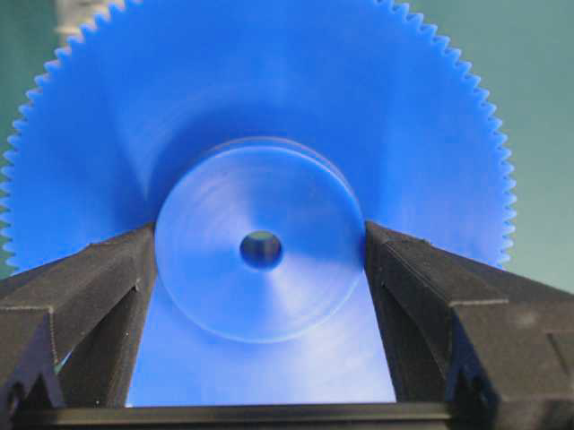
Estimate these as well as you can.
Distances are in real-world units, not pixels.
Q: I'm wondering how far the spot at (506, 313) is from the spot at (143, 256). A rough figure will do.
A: It comes to 4 in.
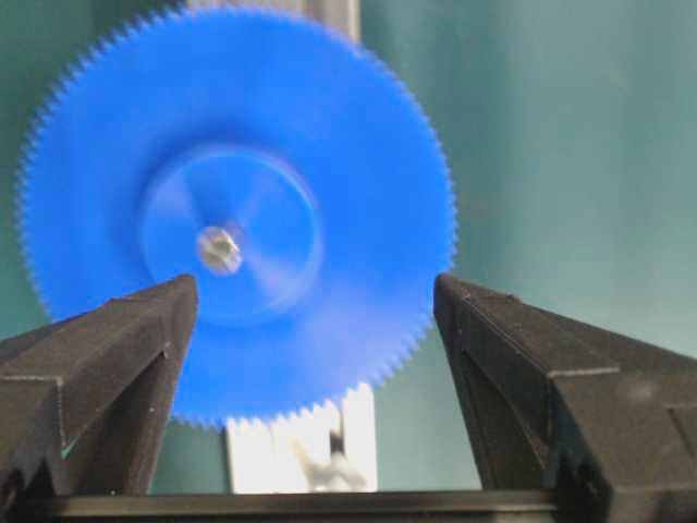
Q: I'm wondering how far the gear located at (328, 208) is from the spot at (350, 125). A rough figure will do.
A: It comes to 1 in.
